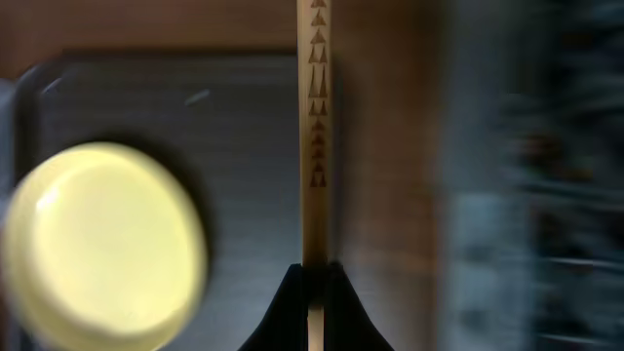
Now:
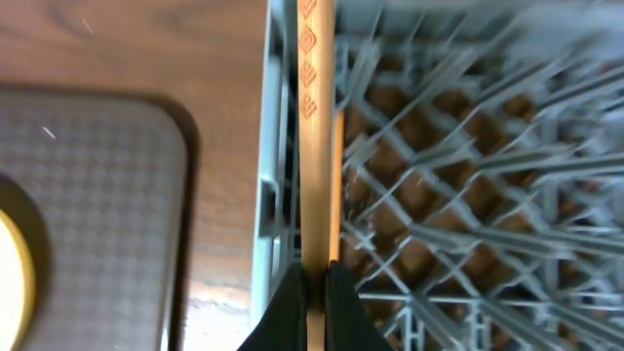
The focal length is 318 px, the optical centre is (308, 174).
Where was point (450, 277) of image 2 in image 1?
out of view
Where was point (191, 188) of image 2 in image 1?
[349, 151]
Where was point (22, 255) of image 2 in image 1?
[190, 221]
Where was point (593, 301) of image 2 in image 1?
out of view
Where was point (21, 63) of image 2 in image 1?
[164, 27]
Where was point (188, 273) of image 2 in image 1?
[350, 239]
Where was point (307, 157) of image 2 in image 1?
moved
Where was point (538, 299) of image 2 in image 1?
out of view
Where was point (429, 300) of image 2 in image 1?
out of view
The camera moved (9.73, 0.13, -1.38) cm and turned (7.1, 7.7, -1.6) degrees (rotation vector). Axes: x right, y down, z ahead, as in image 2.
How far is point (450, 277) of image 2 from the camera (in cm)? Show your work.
In image 1: out of view, so can't triangulate
Depth: about 24.5 cm
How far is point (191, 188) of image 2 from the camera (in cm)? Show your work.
In image 1: (349, 151)
Lens distortion: small
Corrected for the turn = (349, 151) rotated by (-7.1, -7.7, 1.6) degrees = (306, 191)
Shift in x = 306 - 191 = 115 px
Pixels from centre = 306 - 308 = -2 px
Depth = (focal length * move right - pixels from centre * move ahead) / shift = (318 * 9.73 - (-2) * (-1.38)) / 115 = (3094.14 - 2.76) / 115 = 3091.38 / 115 = 26.9 cm
